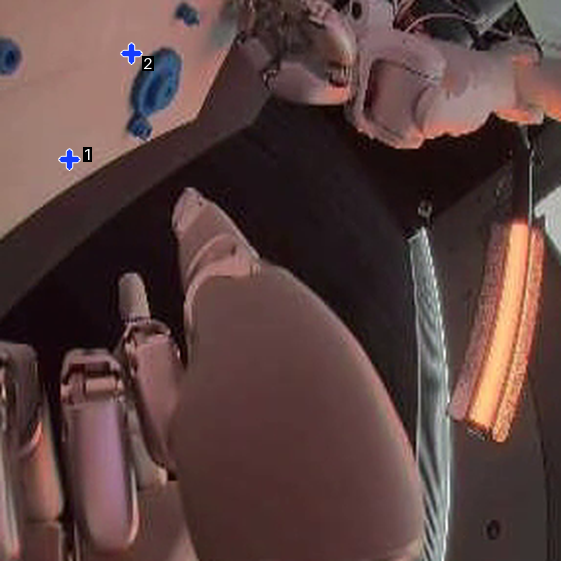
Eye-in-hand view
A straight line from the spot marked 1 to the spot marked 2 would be 0.092 m long.
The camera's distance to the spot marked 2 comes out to 0.165 m.
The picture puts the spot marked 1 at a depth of 0.173 m.
